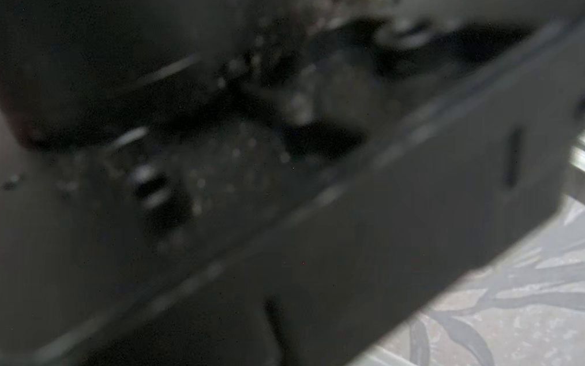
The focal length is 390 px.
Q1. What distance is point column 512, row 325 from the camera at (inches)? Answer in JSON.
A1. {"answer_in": 20}

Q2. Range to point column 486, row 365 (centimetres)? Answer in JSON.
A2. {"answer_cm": 52}

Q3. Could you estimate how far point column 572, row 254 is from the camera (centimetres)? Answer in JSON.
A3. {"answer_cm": 48}

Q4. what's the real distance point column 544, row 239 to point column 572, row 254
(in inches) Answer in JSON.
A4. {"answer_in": 1}

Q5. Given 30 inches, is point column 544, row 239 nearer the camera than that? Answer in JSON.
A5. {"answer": true}

